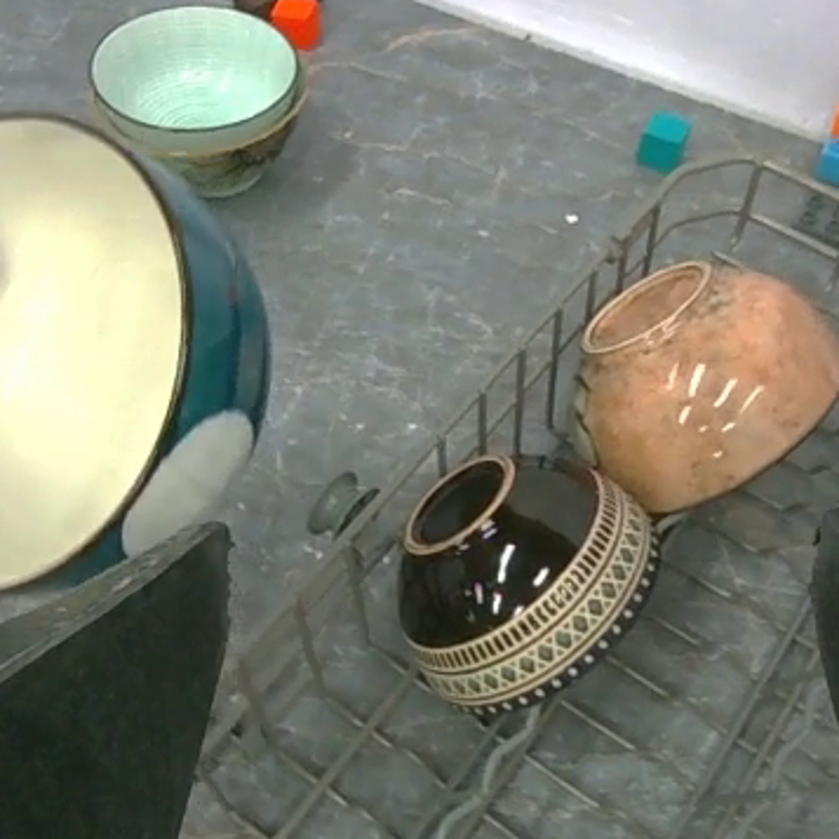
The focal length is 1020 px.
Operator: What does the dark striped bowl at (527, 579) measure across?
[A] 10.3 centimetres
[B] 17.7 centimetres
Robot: A
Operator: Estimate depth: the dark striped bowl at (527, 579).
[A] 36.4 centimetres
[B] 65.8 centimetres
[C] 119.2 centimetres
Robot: A
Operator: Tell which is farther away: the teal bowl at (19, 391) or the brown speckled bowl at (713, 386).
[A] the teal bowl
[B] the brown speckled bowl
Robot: B
